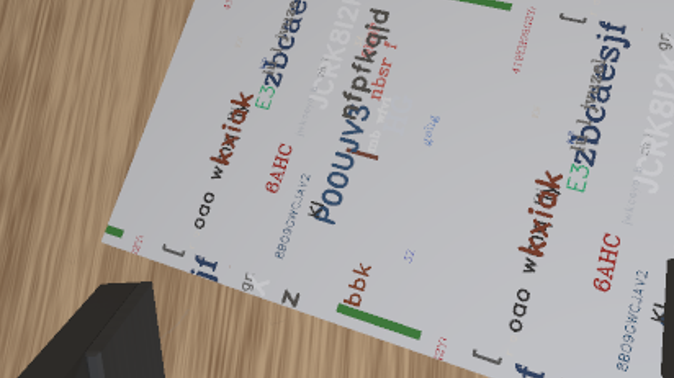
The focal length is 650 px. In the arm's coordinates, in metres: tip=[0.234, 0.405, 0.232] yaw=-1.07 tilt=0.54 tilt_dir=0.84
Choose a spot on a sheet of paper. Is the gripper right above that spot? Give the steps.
Sheet of paper: pixel (486, 126)
Spot straight below the gripper: (492, 300)
Offset right in the image ≈ 0.003 m
Offset up in the image ≈ 0.074 m
Image right, in the arm's axes = (cos(yaw), sin(yaw)) = (cos(-1.07), sin(-1.07)) = (0.480, -0.877)
Image up, in the arm's axes = (-sin(yaw), cos(yaw)) = (0.877, 0.480)
Move = offset right × image right + offset up × image up = 0.003 × (0.480, -0.877) + 0.074 × (0.877, 0.480) = (0.066, 0.033) m
Target = tip + move = (0.234, 0.405) + (0.066, 0.033) = (0.300, 0.438) m
Distance to move = √(0.066² + 0.033²) = 0.074 m
Lined up (within 0.02 m)? 0.074 ≥ 0.02, so no
